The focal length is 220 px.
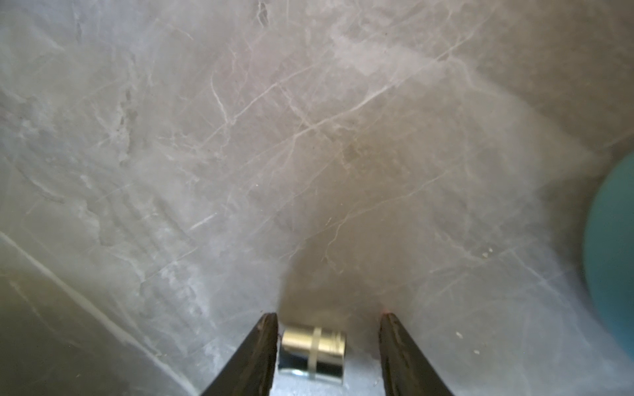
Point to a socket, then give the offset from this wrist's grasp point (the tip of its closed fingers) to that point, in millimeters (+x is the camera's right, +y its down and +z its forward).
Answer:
[312, 349], offset (-4, 7, -4)

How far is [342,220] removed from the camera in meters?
0.102

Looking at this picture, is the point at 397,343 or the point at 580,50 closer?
the point at 397,343

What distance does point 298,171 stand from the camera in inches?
4.17

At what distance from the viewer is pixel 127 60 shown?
4.84 inches

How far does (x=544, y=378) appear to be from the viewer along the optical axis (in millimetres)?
89

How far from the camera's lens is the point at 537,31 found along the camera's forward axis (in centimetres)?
9.9

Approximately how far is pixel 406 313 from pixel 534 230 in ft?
0.204

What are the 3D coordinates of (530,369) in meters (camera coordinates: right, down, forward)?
(0.085, 0.065, 0.090)

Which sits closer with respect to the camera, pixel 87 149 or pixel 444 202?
pixel 444 202

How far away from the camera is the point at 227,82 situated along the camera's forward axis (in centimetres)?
11.5

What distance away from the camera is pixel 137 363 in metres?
0.110

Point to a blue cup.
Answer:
(614, 246)

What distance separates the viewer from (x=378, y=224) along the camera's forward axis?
0.329 ft

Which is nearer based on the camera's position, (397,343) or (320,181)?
(397,343)

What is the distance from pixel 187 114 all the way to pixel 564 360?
197 millimetres

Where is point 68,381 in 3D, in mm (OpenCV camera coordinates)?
(-129, 87, 114)

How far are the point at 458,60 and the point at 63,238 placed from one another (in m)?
0.216

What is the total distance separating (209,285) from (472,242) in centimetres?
12.1
